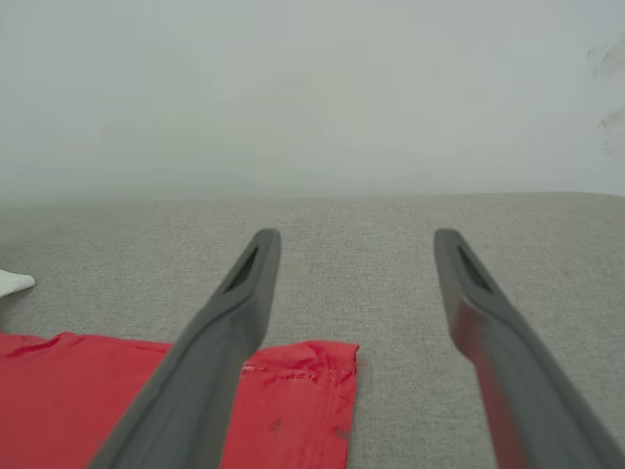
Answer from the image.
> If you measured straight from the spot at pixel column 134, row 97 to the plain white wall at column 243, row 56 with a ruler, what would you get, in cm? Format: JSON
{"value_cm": 18.6}
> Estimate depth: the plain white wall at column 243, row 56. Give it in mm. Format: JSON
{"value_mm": 534}
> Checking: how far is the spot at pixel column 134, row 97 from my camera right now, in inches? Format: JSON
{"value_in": 23.4}
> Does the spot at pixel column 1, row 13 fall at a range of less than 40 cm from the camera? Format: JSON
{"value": false}
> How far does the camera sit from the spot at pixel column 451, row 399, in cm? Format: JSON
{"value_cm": 22.7}
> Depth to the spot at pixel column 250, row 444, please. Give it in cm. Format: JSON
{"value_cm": 22.1}
